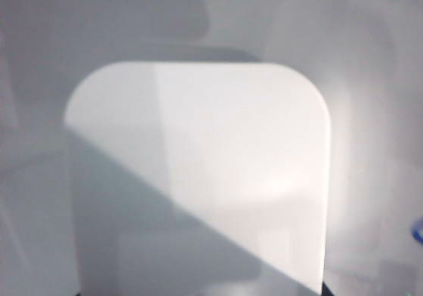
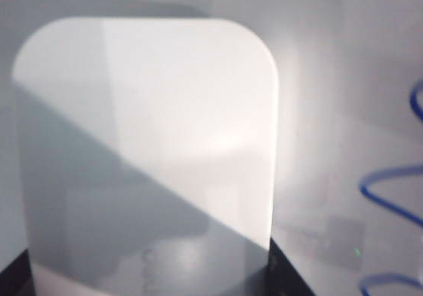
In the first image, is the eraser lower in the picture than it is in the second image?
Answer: Yes
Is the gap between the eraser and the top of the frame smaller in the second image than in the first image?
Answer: Yes
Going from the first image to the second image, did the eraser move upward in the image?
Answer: Yes
